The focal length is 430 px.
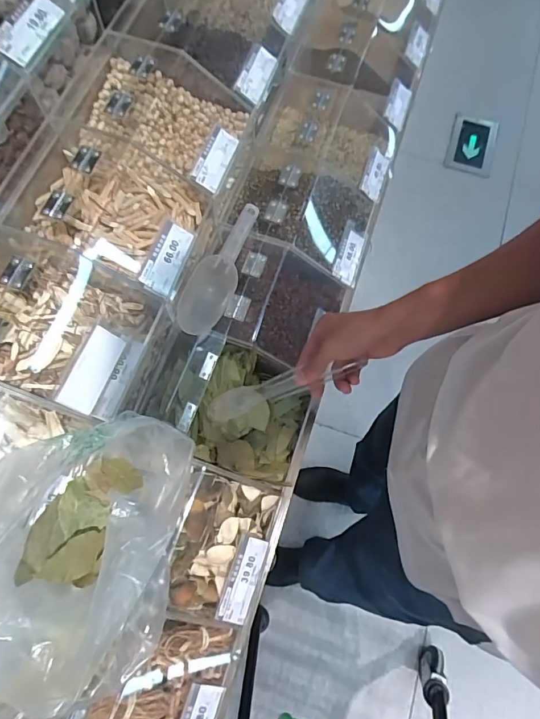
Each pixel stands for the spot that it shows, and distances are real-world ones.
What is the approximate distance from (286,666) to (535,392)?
1232mm

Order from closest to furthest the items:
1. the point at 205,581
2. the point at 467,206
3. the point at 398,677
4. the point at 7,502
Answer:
the point at 7,502 → the point at 205,581 → the point at 398,677 → the point at 467,206

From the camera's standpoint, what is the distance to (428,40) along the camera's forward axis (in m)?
0.86

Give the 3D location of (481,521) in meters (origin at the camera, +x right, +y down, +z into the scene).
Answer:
(0.144, 0.110, 0.291)

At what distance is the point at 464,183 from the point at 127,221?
1.68m

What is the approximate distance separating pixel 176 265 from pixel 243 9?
485 millimetres

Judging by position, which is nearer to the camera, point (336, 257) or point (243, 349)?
point (243, 349)

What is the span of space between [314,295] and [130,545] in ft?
1.50

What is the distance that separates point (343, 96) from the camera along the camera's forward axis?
76.4 cm

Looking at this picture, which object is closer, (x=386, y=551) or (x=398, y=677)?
(x=386, y=551)

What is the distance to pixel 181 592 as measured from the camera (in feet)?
1.65

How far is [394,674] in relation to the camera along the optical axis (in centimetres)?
121.1

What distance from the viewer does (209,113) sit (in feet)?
2.08

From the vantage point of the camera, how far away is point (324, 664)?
3.967 feet

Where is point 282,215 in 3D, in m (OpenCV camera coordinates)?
(0.019, -0.217, 0.648)

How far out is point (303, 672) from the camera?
3.917 ft

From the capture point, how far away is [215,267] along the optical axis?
597mm

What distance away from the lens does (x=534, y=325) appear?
314mm

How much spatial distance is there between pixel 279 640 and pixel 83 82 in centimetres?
135.9

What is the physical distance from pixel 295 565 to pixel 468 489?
1.02 m

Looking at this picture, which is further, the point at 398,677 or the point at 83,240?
the point at 398,677

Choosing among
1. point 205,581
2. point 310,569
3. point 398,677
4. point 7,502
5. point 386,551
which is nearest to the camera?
point 7,502

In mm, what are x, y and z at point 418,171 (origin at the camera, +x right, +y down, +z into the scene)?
(586, -743, 1694)
